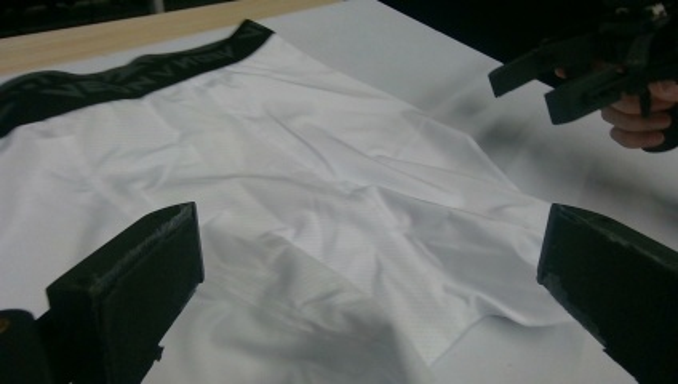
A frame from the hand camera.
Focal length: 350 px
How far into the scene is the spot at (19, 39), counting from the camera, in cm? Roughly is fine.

32 cm

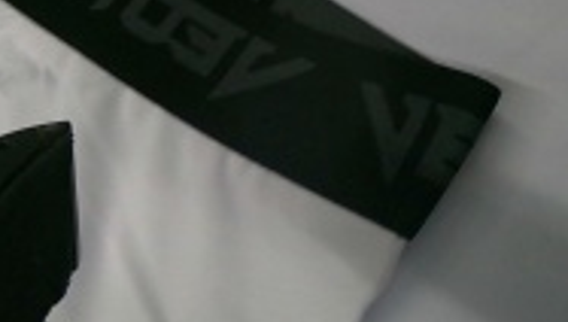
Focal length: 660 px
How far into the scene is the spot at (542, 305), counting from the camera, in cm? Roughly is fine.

13 cm

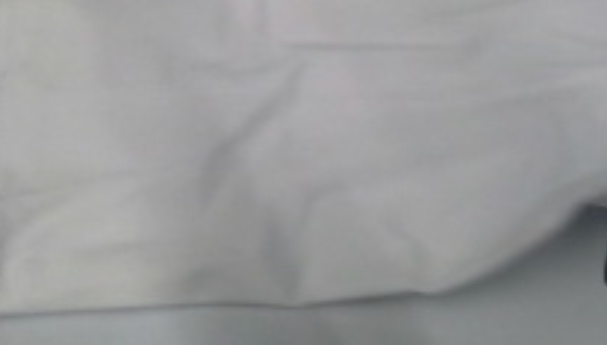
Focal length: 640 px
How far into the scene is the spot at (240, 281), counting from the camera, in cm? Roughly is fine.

17 cm

